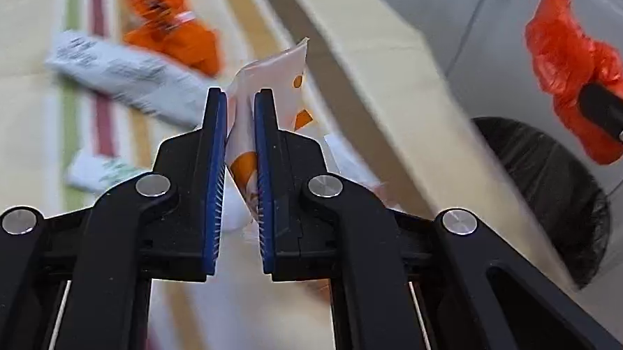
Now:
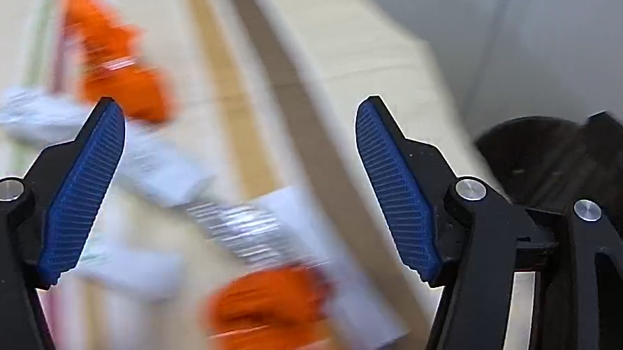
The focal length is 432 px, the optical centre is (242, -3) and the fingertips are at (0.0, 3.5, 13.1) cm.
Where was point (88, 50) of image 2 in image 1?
[146, 4]
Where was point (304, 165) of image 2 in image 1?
[338, 124]
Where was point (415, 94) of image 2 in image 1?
[422, 71]
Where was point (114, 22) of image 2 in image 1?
out of view
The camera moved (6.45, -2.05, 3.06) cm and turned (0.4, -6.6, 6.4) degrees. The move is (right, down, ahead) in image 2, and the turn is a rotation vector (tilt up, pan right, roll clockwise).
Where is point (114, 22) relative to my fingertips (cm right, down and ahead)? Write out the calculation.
Same point in image 1: out of view, so can't triangulate
Depth ≈ 25.1 cm
Right of the camera ≈ -7.7 cm
Down from the camera ≈ 1.5 cm
Offset = (right, down, depth) − fingertips = (-7.7, 1.5, 25.1) − (0.0, 3.5, 13.1) = (-7.7, -2.0, 12.0) cm
If I closed now, would that point be between the fingertips? no
